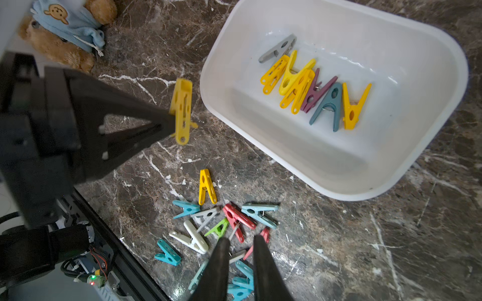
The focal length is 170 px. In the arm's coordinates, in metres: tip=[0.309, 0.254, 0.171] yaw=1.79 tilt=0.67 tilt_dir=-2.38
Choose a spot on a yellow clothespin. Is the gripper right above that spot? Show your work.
Yellow clothespin: at (181, 112)
Going straight down, the gripper lands at: (283, 198)
Error right in the image ≈ -0.074 m
Error up in the image ≈ 0.088 m
Image right, in the arm's axes = (cos(yaw), sin(yaw)) = (cos(1.79), sin(1.79)) = (-0.217, 0.976)
Image up, in the arm's axes = (-sin(yaw), cos(yaw)) = (-0.976, -0.217)
Move = error right × image right + error up × image up = -0.074 × (-0.217, 0.976) + 0.088 × (-0.976, -0.217) = (-0.070, -0.091) m
New position = tip + move = (0.309, 0.254) + (-0.070, -0.091) = (0.239, 0.163) m
Length of the move = √((-0.070)² + (-0.091)²) = 0.115 m
Lined up (within 0.02 m)? 0.115 ≥ 0.02, so no
